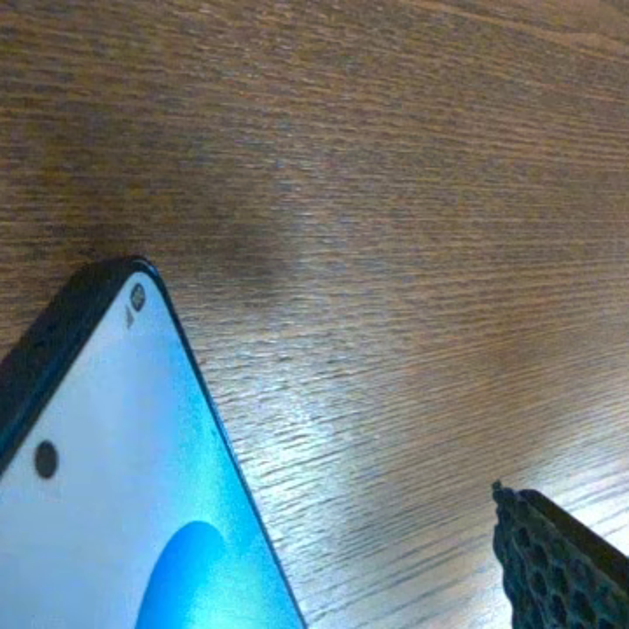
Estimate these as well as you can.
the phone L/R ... Left.
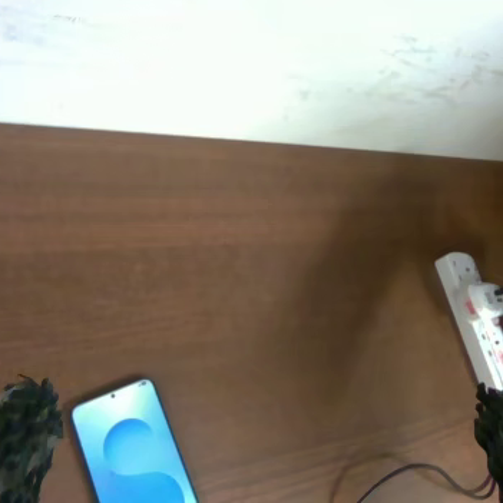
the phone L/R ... Left.
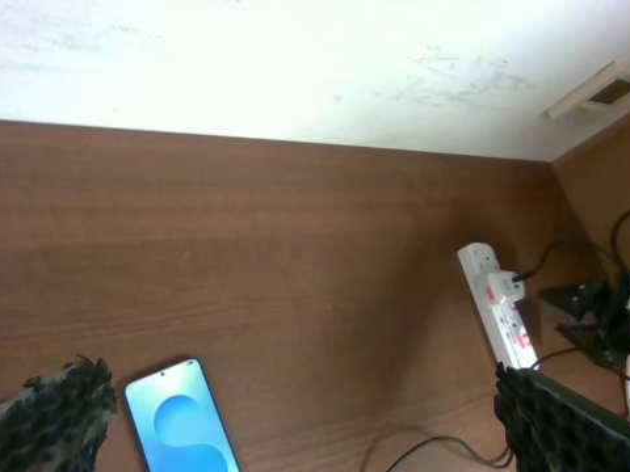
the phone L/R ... Left.
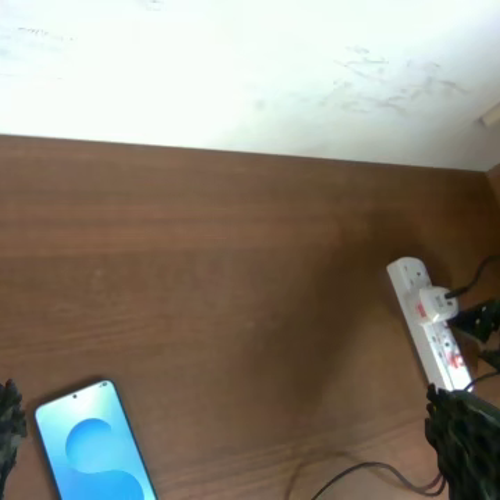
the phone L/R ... Left.
